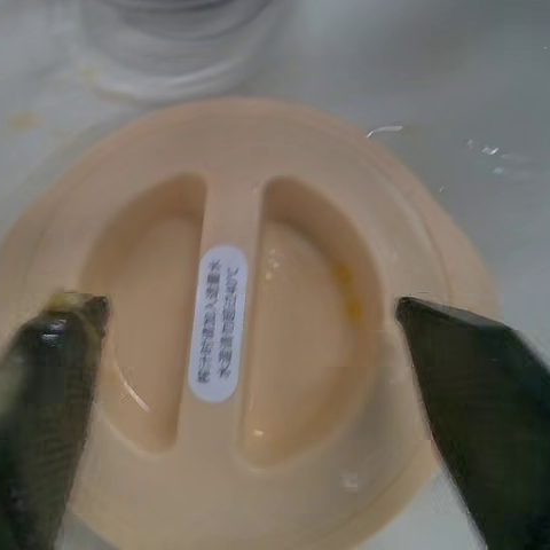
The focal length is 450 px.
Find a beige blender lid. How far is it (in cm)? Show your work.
Pixel: (234, 321)
Endpoints: (88, 152), (388, 519)
Size in the image = √((388 − 88)² + (519 − 152)²) = 474 px
Physical size ≈ 12.4 cm
Distance = focal length × physical size ÷ size in the image = 450 × 12.4 ÷ 474 = 11.8 cm
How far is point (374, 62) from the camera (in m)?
0.155
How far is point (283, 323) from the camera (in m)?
0.121
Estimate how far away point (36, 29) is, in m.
0.178
